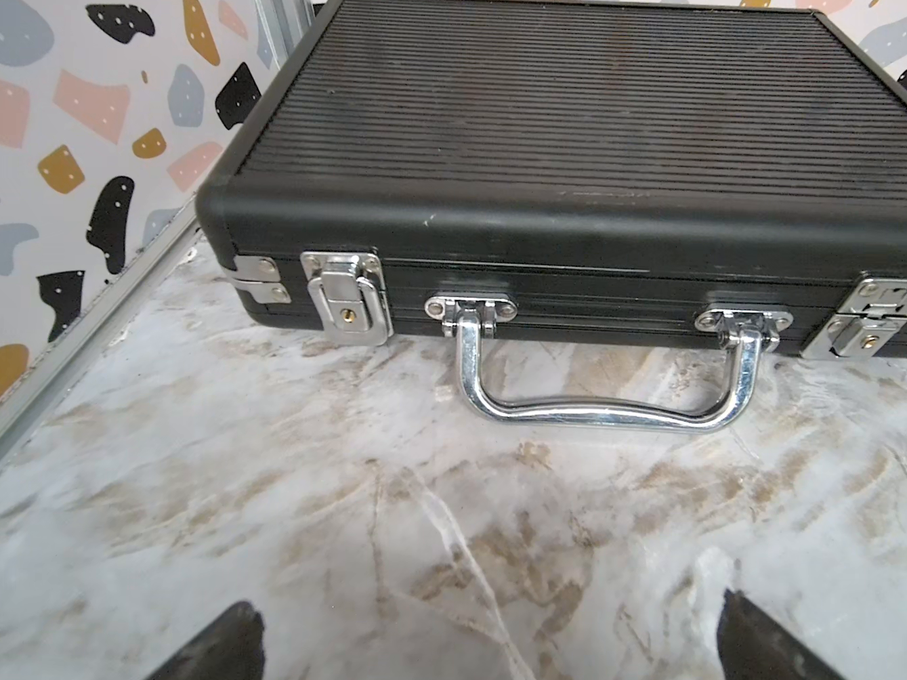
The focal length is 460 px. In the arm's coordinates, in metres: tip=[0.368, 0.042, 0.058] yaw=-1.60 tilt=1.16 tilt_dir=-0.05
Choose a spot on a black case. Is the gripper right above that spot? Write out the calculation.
Black case: pixel (608, 114)
Going straight down, the gripper lands at: (485, 664)
Offset right in the image ≈ 0.051 m
Offset up in the image ≈ 0.176 m
Image right, in the arm's axes = (cos(yaw), sin(yaw)) = (cos(-1.60), sin(-1.60)) = (-0.029, -1.000)
Image up, in the arm's axes = (-sin(yaw), cos(yaw)) = (1.000, -0.029)
Move = offset right · image right + offset up · image up = 0.051 · (-0.029, -1.000) + 0.176 · (1.000, -0.029) = (0.175, -0.056) m
Target = tip + move = (0.368, 0.042) + (0.175, -0.056) = (0.543, -0.014) m
Distance to move = √(0.175² + (-0.056)²) = 0.184 m
Lined up (within 0.02 m)? 0.184 ≥ 0.02, so no
